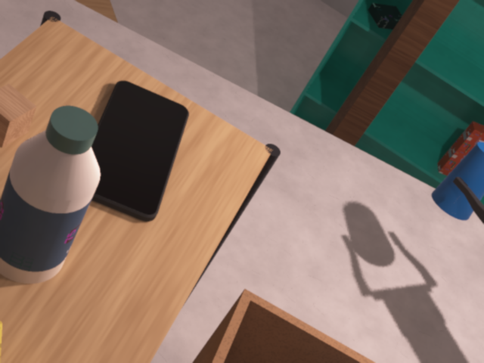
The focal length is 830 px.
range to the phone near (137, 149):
71.3cm
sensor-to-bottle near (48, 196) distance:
52.6cm
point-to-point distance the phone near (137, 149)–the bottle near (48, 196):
19.4cm
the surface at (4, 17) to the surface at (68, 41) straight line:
67.3cm
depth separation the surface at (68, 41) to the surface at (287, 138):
70.9cm
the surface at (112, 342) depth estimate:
58.8cm
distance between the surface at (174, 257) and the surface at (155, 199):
5.4cm
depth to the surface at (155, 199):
68.3cm
